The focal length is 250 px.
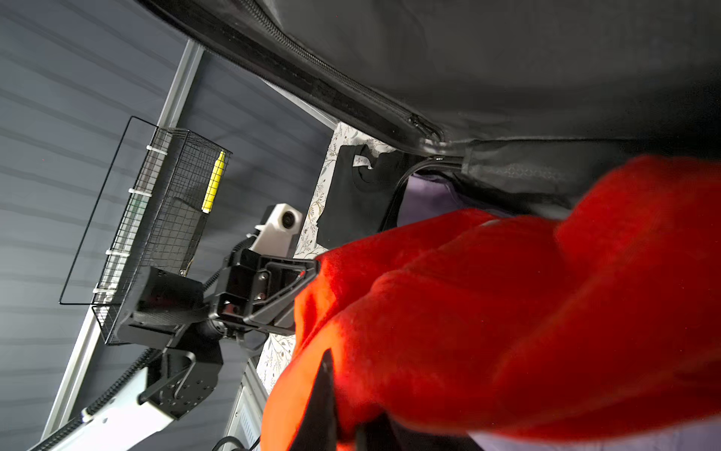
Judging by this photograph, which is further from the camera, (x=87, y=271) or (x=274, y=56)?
(x=87, y=271)

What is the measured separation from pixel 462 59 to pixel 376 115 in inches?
4.95

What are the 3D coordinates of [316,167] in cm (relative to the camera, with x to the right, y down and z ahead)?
(-9.5, -15.3, 78.8)

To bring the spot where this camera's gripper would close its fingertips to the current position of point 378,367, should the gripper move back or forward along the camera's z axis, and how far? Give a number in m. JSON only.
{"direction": "back", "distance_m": 0.019}

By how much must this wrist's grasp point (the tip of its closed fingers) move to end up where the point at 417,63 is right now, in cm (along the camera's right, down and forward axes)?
(4.9, -15.0, 7.7)

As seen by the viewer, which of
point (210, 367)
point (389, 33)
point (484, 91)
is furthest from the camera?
point (210, 367)

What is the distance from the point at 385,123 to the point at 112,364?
74.7 cm

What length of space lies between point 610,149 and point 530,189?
2.46 inches

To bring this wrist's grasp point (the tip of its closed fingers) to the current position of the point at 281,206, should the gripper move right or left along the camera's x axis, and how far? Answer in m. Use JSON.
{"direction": "left", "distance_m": 0.082}

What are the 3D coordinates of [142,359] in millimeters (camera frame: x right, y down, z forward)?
(-251, 161, 310)

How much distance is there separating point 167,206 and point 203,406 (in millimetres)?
527

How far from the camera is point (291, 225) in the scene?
12.91 inches

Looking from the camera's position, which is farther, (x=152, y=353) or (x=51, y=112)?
(x=51, y=112)

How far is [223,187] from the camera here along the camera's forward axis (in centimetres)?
64.0

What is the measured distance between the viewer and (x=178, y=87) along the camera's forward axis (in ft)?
1.77

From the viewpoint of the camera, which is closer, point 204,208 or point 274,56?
point 274,56

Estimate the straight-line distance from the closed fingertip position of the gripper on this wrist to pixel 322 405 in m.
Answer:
0.03

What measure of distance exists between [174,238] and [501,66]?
580mm

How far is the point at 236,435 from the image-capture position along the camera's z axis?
69.0cm

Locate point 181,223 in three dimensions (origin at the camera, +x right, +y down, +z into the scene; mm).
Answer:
(-332, 8, 507)

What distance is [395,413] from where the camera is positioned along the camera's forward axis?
6.8 centimetres

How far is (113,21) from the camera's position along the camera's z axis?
0.47 metres

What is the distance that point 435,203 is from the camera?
30.4cm

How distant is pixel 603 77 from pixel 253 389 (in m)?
0.85

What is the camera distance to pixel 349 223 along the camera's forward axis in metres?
0.55

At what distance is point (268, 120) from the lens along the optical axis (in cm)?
67.8

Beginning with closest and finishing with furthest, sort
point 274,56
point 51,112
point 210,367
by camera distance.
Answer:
point 274,56
point 210,367
point 51,112
